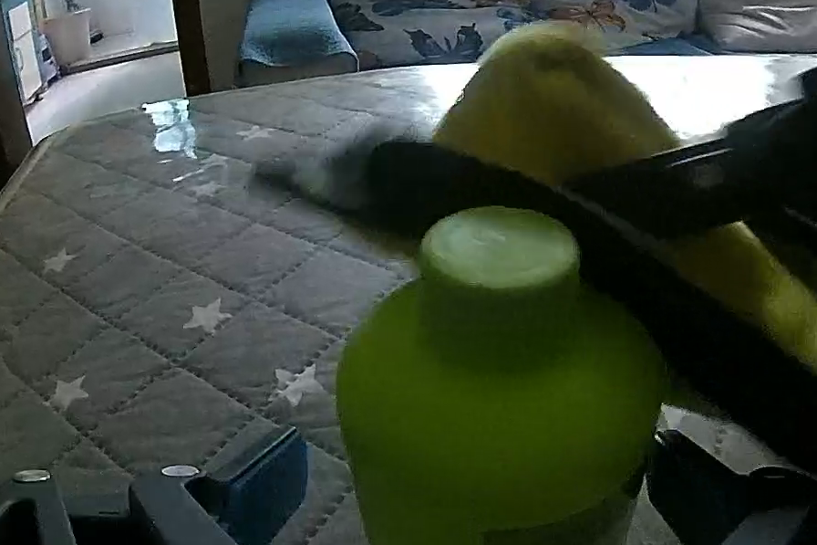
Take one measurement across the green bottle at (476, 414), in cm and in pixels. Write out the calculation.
Real size ≈ 5.9 cm
Opposite edges: (338, 414), (657, 414)
Size in pixels = 657 − 338 = 319 px
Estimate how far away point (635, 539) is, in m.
0.190
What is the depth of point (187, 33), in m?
1.749
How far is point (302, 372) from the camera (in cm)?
25.4
